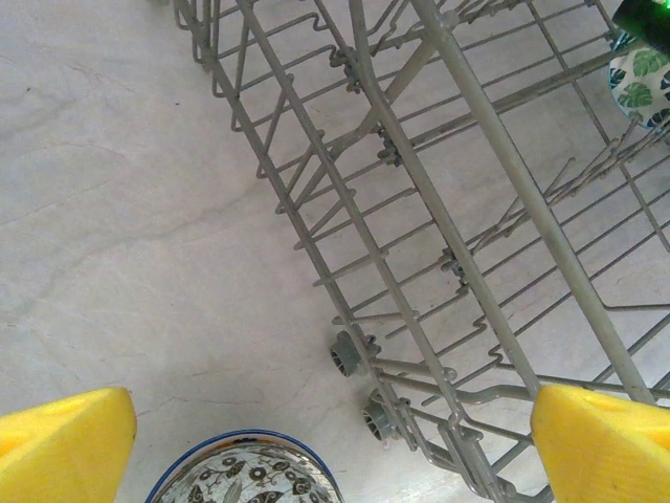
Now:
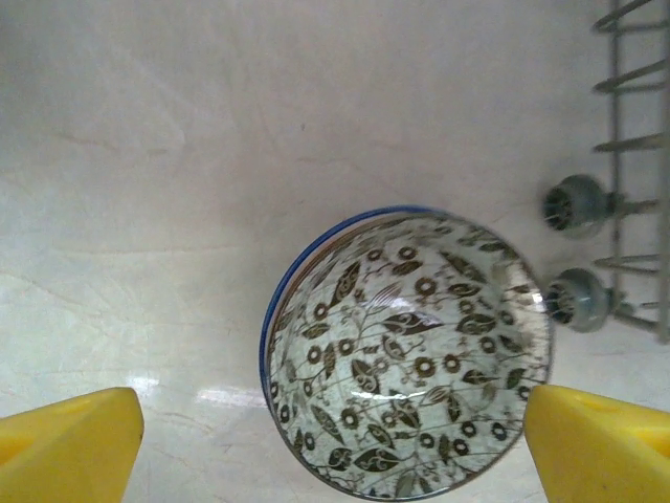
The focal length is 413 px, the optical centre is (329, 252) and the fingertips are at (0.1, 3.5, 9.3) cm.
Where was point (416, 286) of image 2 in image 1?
[250, 476]
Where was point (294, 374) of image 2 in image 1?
out of view
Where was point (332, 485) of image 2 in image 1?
out of view
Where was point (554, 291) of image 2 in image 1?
[368, 416]
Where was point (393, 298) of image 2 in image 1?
[238, 492]
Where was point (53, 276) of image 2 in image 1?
out of view
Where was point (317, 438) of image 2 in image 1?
out of view
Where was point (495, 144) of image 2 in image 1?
[279, 331]
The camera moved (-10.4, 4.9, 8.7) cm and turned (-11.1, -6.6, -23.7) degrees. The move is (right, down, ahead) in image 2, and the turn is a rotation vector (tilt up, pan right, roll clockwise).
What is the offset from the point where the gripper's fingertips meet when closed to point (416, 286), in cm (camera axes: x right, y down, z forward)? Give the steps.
Same point in image 1: (250, 476)
Lens distortion: small
With the camera's turn undone = (250, 476) rotated by (11.1, 6.6, 23.7) degrees = (241, 344)
Parallax in x = 241 - 416 = -175 px
Pixels from centre = 241 - 329 = -88 px
Depth = (focal length * move right - pixels from centre * move ahead) / parallax = (413 * (-10.4) - (-88) * 8.7) / (-175) = (-4295.2 - (-765.6)) / (-175) = -3529.6 / (-175) = 20.2 cm
Right of the camera = (x - centre x) * depth / focal length = (416 - 329) * 20.2 / 413 = 4.3 cm
Down from the camera = (y - centre y) * depth / focal length = (286 - 252) * 20.2 / 413 = 1.7 cm
From the fingertips = (right, down, depth) - fingertips = (4.3, 1.7, 20.2) - (0.1, 3.5, 9.3) = (4.2, -1.8, 10.9) cm
Between the fingers? no
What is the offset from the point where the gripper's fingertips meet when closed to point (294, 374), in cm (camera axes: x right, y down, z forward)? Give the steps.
Same point in image 1: out of view, so can't triangulate
Depth ~ 17.5 cm
Right of the camera = (x - centre x) * depth / focal length = (294 - 329) * 17.5 / 413 = -1.5 cm
Down from the camera = (y - centre y) * depth / focal length = (374 - 252) * 17.5 / 413 = 5.2 cm
From the fingertips = (right, down, depth) - fingertips = (-1.5, 5.2, 17.5) - (0.1, 3.5, 9.3) = (-1.6, 1.7, 8.2) cm
Between the fingers? no
